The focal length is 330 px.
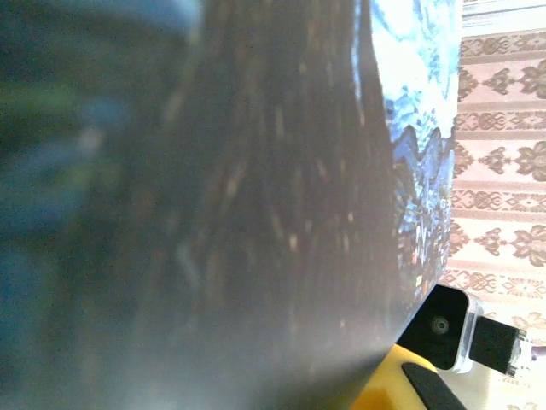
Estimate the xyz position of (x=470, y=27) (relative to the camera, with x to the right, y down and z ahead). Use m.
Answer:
(0.356, -0.325, 0.601)

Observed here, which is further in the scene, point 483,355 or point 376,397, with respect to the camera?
point 483,355

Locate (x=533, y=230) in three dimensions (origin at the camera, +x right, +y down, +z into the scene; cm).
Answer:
(42.8, 4.1, 54.6)

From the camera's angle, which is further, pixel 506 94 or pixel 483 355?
pixel 506 94

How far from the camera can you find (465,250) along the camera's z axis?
1.895 feet

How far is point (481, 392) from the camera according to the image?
15.5 centimetres

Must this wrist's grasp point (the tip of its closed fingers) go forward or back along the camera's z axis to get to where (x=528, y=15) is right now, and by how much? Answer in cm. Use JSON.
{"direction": "forward", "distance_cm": 47.3}

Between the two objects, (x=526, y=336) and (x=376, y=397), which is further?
(x=526, y=336)

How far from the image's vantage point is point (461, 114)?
1.977 feet

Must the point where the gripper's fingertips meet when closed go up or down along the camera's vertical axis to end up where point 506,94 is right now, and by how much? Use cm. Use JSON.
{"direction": "up", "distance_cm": 23.0}

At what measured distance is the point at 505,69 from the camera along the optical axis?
0.585 m

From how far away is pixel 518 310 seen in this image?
0.542 m

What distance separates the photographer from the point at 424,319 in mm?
177

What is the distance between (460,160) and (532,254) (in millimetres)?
193

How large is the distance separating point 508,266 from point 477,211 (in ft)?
0.340

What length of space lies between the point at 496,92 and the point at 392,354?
678 millimetres

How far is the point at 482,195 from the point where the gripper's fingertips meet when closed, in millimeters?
605

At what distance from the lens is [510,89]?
22.79 inches

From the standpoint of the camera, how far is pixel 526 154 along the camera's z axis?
0.561 meters

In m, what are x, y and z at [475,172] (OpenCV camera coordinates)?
(0.354, -0.058, 0.585)

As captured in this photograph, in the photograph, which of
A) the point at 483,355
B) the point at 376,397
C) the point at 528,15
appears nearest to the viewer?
the point at 376,397

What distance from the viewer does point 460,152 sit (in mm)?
597

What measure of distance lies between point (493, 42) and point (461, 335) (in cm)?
63.8

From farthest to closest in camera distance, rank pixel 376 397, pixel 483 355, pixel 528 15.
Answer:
pixel 528 15, pixel 483 355, pixel 376 397

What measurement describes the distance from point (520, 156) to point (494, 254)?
0.567 feet

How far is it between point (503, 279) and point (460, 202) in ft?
0.475

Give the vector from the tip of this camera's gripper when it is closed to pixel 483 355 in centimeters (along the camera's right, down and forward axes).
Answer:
(10.0, 3.9, 6.8)
